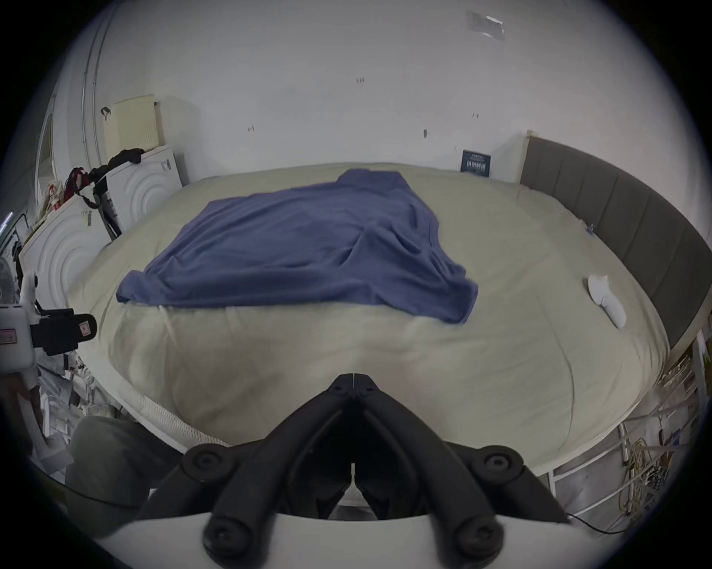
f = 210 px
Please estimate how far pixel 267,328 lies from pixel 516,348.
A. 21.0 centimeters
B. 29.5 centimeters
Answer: B
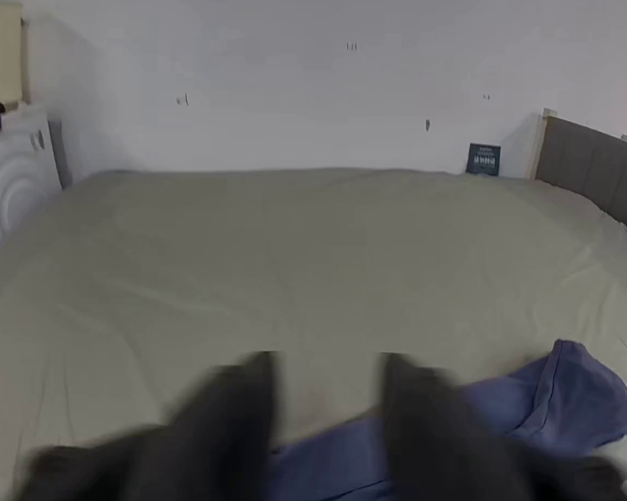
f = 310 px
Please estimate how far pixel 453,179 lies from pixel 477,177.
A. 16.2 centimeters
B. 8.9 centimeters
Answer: A
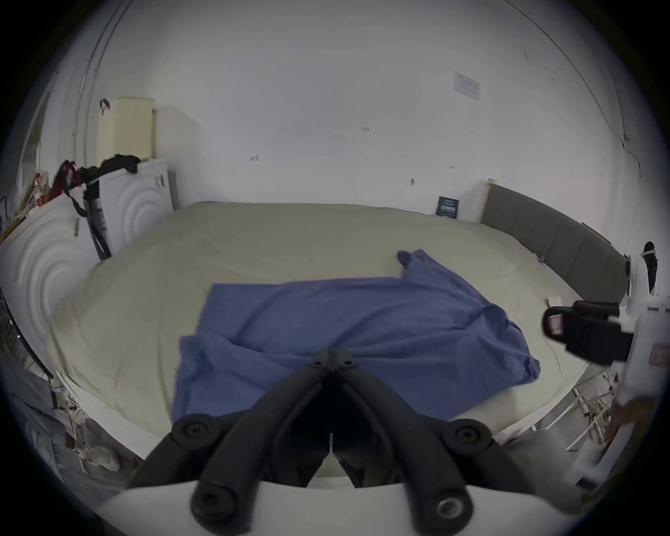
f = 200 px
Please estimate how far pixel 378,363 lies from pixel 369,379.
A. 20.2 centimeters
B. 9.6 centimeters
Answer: A
